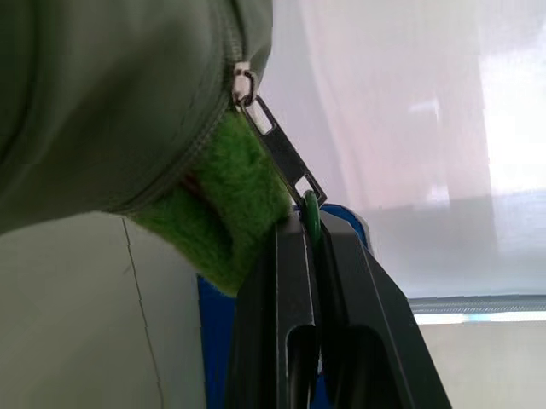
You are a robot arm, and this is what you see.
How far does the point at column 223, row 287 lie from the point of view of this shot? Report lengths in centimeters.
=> That's 10.3 cm.
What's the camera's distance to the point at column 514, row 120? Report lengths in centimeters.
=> 63.4 cm or so.
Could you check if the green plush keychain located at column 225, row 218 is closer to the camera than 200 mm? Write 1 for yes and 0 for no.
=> 1
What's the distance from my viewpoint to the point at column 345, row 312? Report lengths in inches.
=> 2.4 in from the camera.
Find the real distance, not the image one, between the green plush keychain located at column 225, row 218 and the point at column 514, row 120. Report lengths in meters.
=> Roughly 0.747 m.
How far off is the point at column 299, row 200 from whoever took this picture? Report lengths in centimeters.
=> About 8.7 cm from the camera.
